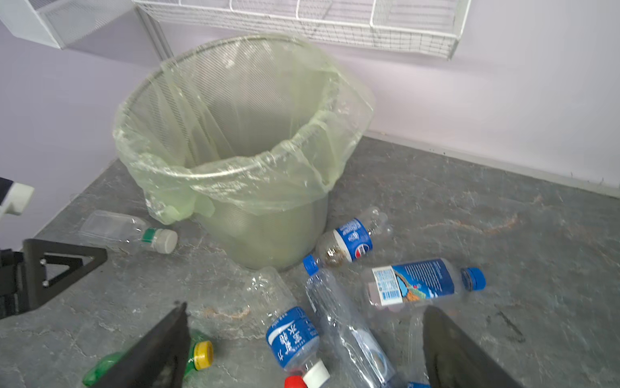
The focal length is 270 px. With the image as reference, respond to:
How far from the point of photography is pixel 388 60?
1.760ft

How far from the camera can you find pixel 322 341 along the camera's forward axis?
16.72 inches

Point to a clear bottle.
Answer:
(127,231)

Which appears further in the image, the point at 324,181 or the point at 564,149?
the point at 564,149

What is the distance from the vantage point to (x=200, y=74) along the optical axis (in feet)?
1.310

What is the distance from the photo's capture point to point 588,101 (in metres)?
0.451

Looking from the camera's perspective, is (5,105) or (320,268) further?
(5,105)

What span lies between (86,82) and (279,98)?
20.93 inches

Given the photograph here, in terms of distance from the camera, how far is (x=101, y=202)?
0.611 metres

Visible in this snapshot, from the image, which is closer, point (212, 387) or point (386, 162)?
point (212, 387)

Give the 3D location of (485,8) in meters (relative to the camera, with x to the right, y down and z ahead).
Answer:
(0.281, -0.278, 0.414)

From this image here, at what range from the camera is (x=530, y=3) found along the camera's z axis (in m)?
0.388

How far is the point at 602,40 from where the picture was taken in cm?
38.5

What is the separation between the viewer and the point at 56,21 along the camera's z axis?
0.417 m

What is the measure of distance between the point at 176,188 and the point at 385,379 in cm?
32.0

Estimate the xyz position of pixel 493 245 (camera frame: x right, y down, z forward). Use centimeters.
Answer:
(31.4, 8.0, 48.3)

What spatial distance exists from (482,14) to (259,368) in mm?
618

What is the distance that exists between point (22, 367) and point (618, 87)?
1.017 m
